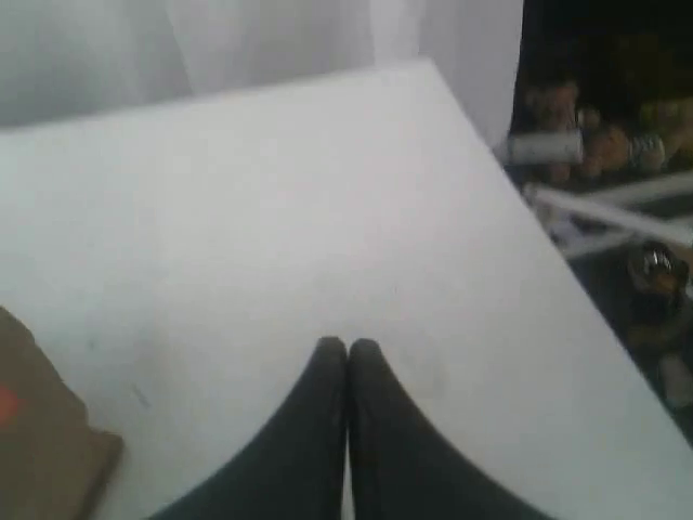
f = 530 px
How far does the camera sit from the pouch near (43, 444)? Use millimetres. 288 millimetres
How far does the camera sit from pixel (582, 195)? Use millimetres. 1380 millimetres
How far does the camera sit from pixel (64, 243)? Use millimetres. 486 millimetres
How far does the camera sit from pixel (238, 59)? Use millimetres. 678 millimetres
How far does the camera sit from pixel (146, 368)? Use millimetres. 396 millimetres
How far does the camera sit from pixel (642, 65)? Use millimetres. 1471 millimetres
